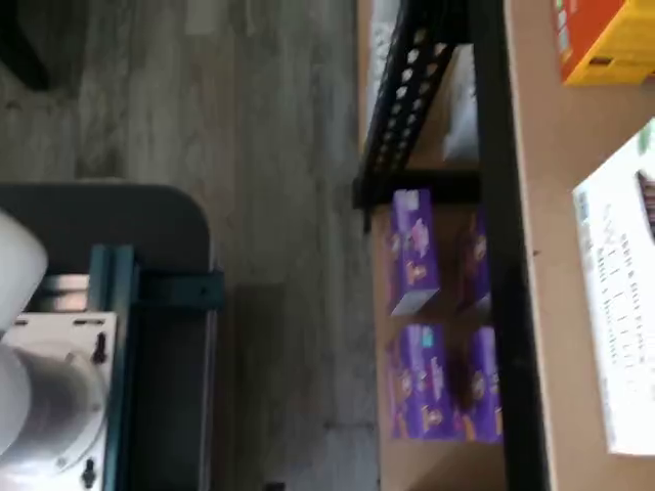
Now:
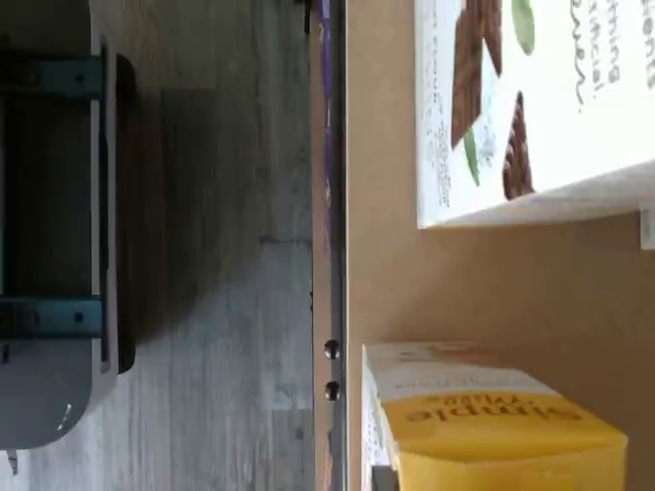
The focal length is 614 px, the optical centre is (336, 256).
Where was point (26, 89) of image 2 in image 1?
[158, 302]
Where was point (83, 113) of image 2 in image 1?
[199, 319]
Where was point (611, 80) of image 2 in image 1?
out of view
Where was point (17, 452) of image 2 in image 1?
out of view
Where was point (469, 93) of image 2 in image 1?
out of view
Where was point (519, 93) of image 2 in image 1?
out of view
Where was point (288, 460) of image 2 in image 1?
out of view
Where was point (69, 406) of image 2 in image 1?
out of view
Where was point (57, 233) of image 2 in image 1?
[171, 431]
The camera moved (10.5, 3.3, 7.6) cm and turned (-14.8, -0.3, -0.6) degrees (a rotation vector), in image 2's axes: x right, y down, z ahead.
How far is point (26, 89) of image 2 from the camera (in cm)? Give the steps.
Match in image 1: (158, 302)
Lens distortion: small
Corrected for the turn = (158, 302) rotated by (14.8, 0.3, 0.6) degrees = (159, 140)
Shift in x = 159 − 26 = 133 px
Pixels from centre = 159 − 336 = -177 px
Depth = (focal length × move right − pixels from centre × move ahead) / shift = (614 × 10.5 − (-177) × 7.6) / 133 = (6447 − (-1345.2)) / 133 = 7792.2 / 133 = 58.6 cm
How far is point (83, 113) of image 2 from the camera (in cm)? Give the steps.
Match in image 1: (199, 319)
Lens distortion: small
Corrected for the turn = (199, 319) rotated by (14.8, 0.3, 0.6) degrees = (202, 158)
Shift in x = 202 − 83 = 119 px
Pixels from centre = 202 − 336 = -134 px
Depth = (focal length × move right − pixels from centre × move ahead) / shift = (614 × 10.5 − (-134) × 7.6) / 119 = (6447 − (-1018.4)) / 119 = 7465.4 / 119 = 62.7 cm
